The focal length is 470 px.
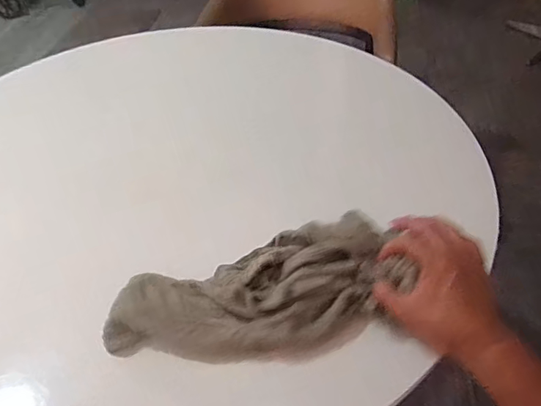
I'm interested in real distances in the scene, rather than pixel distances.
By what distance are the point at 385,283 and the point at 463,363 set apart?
0.321 feet

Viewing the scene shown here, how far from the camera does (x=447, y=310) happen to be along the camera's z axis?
1.249ft

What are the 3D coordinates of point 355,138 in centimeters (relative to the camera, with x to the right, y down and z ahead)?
(14.3, -10.8, 79.2)

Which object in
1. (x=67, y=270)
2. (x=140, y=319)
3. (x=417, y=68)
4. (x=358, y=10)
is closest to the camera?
(x=140, y=319)

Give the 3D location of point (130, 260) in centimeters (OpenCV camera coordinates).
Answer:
(-22.6, 9.5, 78.8)

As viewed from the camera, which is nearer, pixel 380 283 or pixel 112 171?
pixel 380 283

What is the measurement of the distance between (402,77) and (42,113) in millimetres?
573

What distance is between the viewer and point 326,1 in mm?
1485

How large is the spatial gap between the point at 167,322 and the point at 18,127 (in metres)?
0.502

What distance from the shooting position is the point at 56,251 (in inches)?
29.24

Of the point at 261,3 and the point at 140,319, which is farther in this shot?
the point at 261,3

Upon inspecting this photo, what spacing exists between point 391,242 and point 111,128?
0.541 m

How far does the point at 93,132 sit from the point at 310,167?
14.04 inches

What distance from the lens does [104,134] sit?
31.61 inches

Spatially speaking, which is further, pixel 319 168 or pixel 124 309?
pixel 319 168

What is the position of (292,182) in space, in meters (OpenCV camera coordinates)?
(0.038, -0.034, 0.817)

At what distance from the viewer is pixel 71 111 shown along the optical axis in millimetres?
806

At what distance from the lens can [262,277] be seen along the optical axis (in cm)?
46.5

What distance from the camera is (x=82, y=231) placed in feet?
2.514

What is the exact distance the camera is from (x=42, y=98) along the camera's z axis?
2.614 feet

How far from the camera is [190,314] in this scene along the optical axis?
0.438m

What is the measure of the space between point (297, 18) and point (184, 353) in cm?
134.6

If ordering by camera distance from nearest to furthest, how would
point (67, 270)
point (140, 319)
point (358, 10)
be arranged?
1. point (140, 319)
2. point (67, 270)
3. point (358, 10)
